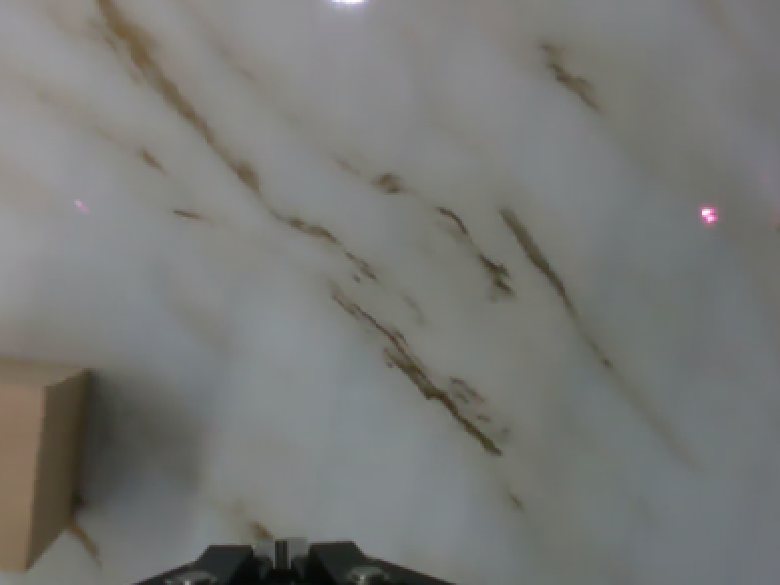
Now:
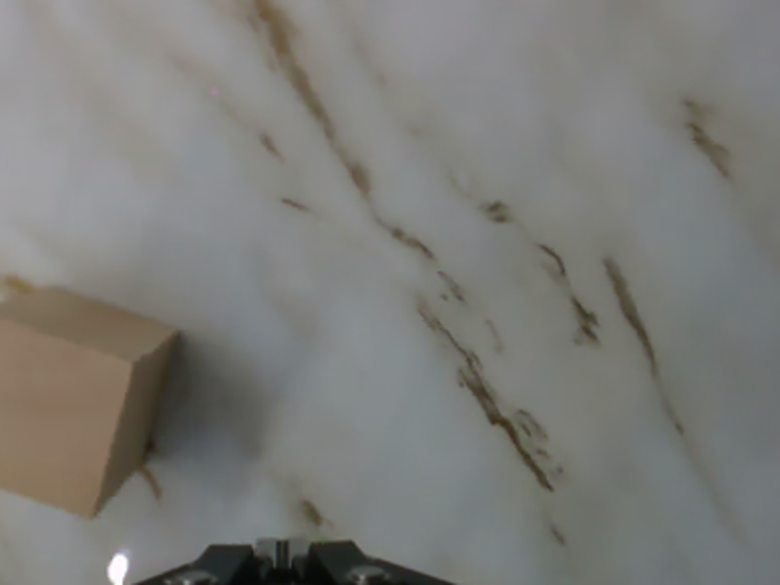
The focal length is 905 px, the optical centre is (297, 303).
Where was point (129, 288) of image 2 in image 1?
[28, 334]
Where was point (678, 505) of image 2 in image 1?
[625, 442]
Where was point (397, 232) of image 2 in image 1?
[296, 223]
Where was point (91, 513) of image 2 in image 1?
[23, 568]
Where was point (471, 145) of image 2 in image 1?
[350, 124]
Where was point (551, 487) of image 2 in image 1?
[498, 451]
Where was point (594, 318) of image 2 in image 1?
[503, 271]
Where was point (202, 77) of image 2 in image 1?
[69, 103]
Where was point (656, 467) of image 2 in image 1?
[595, 408]
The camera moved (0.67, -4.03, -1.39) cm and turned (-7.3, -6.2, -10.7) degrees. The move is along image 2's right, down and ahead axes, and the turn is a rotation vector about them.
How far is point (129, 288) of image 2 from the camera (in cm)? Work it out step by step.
Same point in image 1: (28, 334)
Lens distortion: small
Corrected for the turn = (28, 334) rotated by (7.3, 6.2, 10.7) degrees = (139, 179)
Parallax in y = 179 - 288 = -109 px
Pixels from centre = 179 - 303 = -124 px
Depth = (focal length · move down - pixels from centre · move ahead) / parallax = (905 · (-4.03) - (-124) · (-1.39)) / (-109) = (-3647.15 - 172.36) / (-109) = -3819.51 / (-109) = 35.0 cm
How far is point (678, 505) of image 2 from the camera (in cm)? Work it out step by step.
Same point in image 1: (625, 442)
Lens distortion: small
Corrected for the turn = (625, 442) rotated by (7.3, 6.2, 10.7) degrees = (712, 399)
Parallax in y = 399 - 505 = -106 px
Pixels from centre = 399 - 303 = 96 px
Depth = (focal length · move down - pixels from centre · move ahead) / parallax = (905 · (-4.03) - 96 · (-1.39)) / (-106) = (-3647.15 - (-133.44)) / (-106) = -3513.71 / (-106) = 33.1 cm
